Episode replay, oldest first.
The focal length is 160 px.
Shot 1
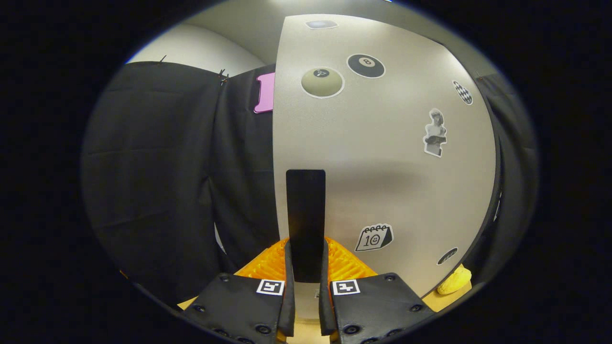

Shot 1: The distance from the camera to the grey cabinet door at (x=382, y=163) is 5 in.
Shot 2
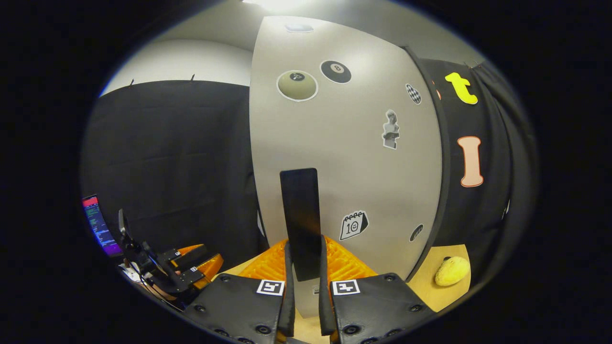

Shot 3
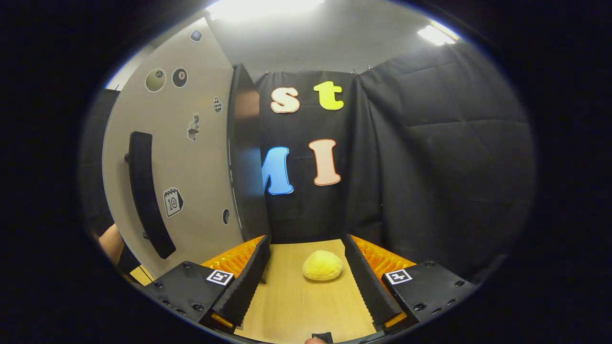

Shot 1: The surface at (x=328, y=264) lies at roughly 4 in from the camera.
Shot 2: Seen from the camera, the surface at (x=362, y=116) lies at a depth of 7 in.
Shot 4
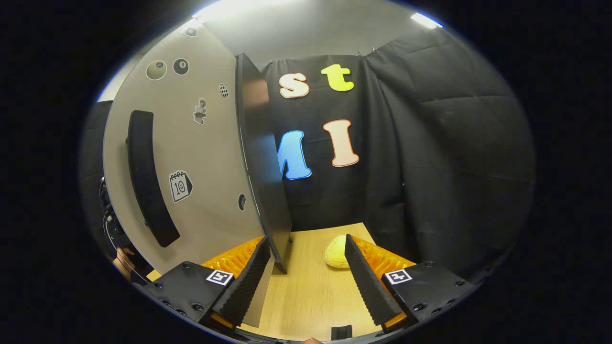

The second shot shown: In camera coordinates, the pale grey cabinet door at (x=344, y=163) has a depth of 7 in.
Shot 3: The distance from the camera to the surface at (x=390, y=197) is 28 in.
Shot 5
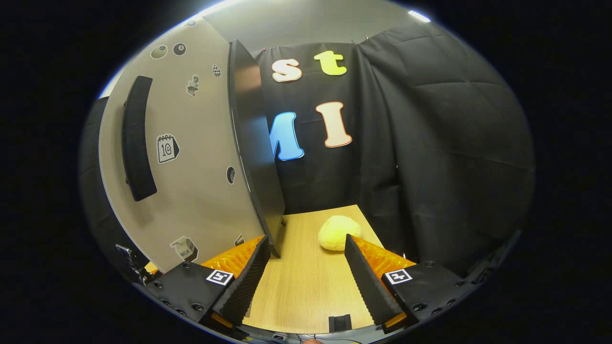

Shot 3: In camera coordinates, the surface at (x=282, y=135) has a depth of 33 in.
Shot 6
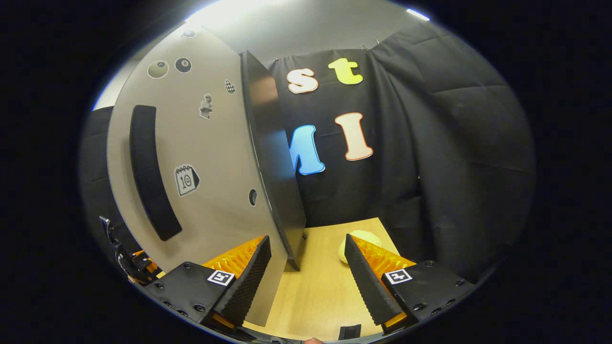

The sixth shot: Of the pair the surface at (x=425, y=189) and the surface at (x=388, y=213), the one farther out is the surface at (x=388, y=213).
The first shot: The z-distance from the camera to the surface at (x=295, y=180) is 5 in.
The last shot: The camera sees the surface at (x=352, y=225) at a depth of 29 in.
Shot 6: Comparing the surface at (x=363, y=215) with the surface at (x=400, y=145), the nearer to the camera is the surface at (x=400, y=145).
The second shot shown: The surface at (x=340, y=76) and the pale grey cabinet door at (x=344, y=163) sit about 5 in from each other.
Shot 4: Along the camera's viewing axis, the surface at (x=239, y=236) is 11 in out.
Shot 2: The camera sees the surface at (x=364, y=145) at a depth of 7 in.
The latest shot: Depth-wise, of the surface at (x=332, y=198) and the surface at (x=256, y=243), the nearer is the surface at (x=256, y=243).
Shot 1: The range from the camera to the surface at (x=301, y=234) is 5 in.
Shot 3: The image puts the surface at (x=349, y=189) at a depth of 34 in.
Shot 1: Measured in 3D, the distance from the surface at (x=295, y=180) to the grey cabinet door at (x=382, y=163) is 3 in.
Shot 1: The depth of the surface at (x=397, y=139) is 5 in.
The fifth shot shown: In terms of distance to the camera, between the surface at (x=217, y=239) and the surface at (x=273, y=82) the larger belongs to the surface at (x=273, y=82).
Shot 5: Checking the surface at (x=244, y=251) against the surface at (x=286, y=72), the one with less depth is the surface at (x=244, y=251).
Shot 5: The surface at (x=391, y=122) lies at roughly 26 in from the camera.
